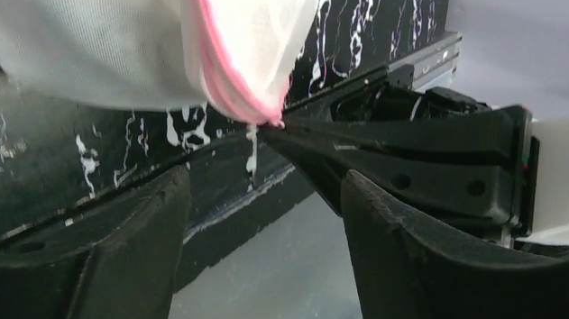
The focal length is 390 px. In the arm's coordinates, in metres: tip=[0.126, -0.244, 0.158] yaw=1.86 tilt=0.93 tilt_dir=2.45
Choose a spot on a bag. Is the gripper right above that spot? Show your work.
Bag: at (140, 8)
Going straight down, the gripper lands at: (89, 93)
Offset right in the image ≈ -0.009 m, ignoring height (the point only appears right of the landing spot because of the viewpoint)
Offset up in the image ≈ 0.057 m
Image right, in the arm's axes = (cos(yaw), sin(yaw)) = (cos(1.86), sin(1.86)) = (-0.285, 0.958)
Image up, in the arm's axes = (-sin(yaw), cos(yaw)) = (-0.958, -0.285)
Move = offset right × image right + offset up × image up = -0.009 × (-0.285, 0.958) + 0.057 × (-0.958, -0.285) = (-0.052, -0.025) m
New position = tip + move = (0.126, -0.244) + (-0.052, -0.025) = (0.074, -0.269) m
Distance to move = √((-0.052)² + (-0.025)²) = 0.058 m
Lined up (within 0.02 m)? 0.058 ≥ 0.02, so no
